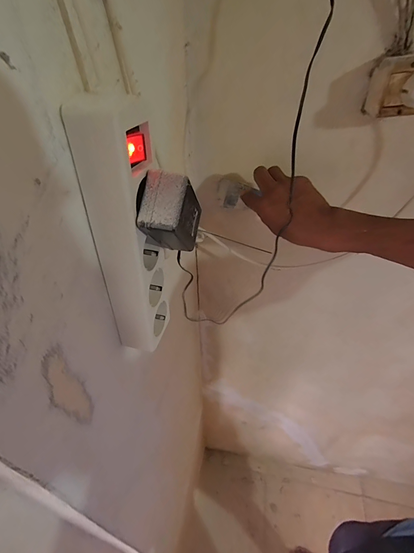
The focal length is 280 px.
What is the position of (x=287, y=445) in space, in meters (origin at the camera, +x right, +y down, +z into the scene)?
(0.313, 0.653, 1.092)

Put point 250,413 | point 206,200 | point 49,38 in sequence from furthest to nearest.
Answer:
point 250,413
point 206,200
point 49,38

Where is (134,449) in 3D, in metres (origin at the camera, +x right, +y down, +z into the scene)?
(-0.102, 0.245, 0.401)

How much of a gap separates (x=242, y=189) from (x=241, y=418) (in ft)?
2.827

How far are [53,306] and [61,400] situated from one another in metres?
0.079

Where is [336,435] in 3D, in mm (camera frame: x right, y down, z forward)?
(448, 548, 974)

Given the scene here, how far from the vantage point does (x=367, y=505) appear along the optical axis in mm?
1164

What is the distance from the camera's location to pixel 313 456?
110.8 cm

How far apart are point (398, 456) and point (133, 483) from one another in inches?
42.82

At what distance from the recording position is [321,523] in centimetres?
110.7

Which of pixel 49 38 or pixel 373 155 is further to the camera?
pixel 373 155

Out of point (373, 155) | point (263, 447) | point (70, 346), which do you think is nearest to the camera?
point (70, 346)

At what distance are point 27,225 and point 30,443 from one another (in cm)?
14.6

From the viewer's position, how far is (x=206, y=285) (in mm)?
633

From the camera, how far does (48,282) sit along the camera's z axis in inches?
7.23

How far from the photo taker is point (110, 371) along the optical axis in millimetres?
290

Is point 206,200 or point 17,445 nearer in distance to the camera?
point 17,445

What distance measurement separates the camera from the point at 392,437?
0.960 metres

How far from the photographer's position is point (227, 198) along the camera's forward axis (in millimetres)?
473

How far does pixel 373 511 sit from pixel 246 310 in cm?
117.7

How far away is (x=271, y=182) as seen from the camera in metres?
0.379

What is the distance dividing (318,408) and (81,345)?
853 mm

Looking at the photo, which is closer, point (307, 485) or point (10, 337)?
point (10, 337)
